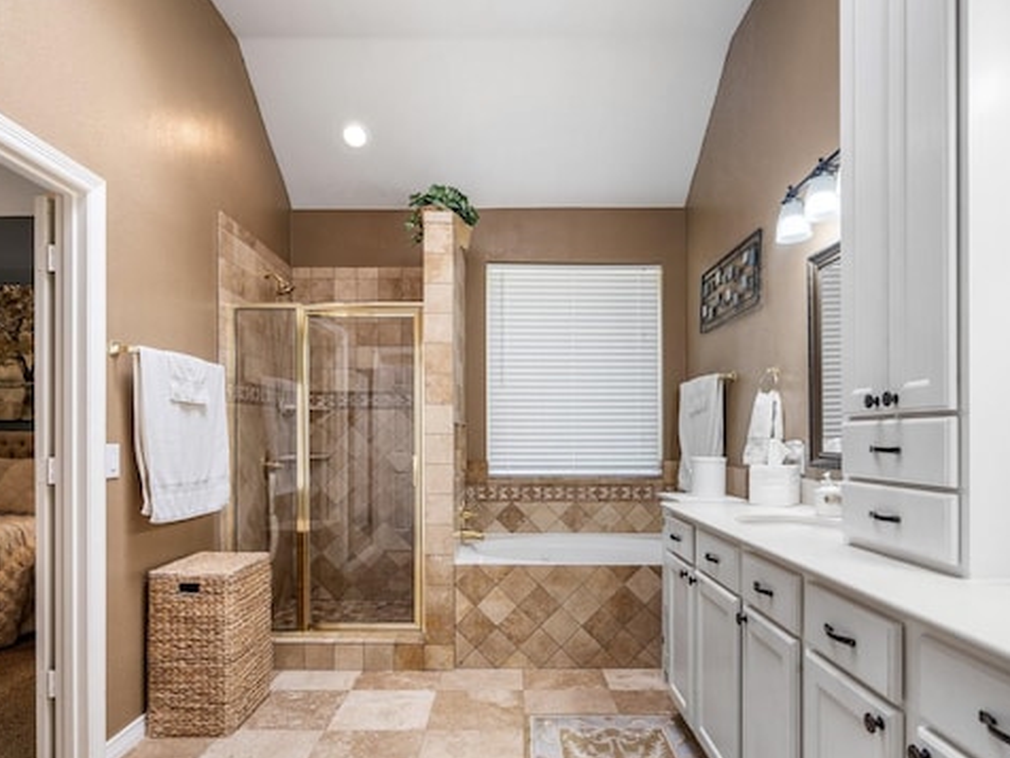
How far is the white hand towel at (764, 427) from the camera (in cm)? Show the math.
Edges: (763, 391), (764, 465)
True size ≈ 30.9 cm
Size in pixels = sqrt((764 - 763)^2 + (465 - 391)^2) = 74 px
Focal length ≈ 670 px
Distance = focal length * true size / size in pixels = 670 * 30.9 / 74 = 279.8 cm
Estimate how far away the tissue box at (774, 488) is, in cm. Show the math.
Edges: (747, 485), (800, 485)
True size ≈ 20.7 cm
Size in pixels = 800 - 747 = 53 px
Distance = focal length * true size / size in pixels = 670 * 20.7 / 53 = 261.7 cm
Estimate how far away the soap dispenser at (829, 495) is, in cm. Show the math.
Edges: (829, 471), (829, 518)
True size ≈ 16.5 cm
Size in pixels = 518 - 471 = 47 px
Distance = focal length * true size / size in pixels = 670 * 16.5 / 47 = 235.2 cm
